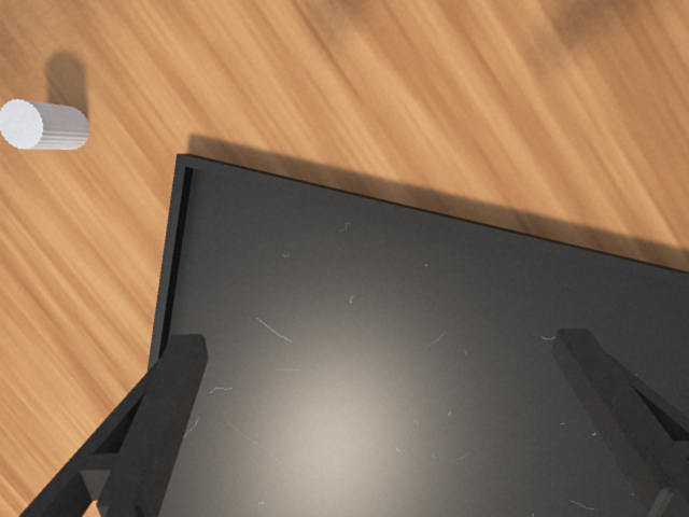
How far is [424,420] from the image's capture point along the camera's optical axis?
201 millimetres

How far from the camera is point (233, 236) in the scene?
0.629ft

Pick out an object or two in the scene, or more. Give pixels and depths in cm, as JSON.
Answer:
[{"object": "tray", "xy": [394, 355], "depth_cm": 19.6}, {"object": "cap", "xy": [43, 125], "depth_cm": 16.6}]

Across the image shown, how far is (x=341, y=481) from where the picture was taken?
211mm

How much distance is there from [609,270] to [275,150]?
0.14 metres

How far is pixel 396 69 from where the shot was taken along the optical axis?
0.17m

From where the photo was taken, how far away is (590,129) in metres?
0.17

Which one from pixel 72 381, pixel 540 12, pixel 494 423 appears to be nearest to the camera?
pixel 540 12

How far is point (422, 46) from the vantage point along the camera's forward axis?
172 millimetres

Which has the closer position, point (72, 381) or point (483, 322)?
point (483, 322)

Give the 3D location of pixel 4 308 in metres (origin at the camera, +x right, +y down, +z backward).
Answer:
(-0.153, 0.022, -0.213)

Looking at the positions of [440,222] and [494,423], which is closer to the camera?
[440,222]

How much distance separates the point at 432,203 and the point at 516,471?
0.12 m

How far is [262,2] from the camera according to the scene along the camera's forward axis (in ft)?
0.57

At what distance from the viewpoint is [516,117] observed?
0.17 m

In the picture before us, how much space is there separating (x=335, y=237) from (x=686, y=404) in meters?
0.15

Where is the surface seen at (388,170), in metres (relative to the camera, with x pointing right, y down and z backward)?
(0.017, -0.034, -0.183)

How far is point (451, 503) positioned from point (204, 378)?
0.12 metres
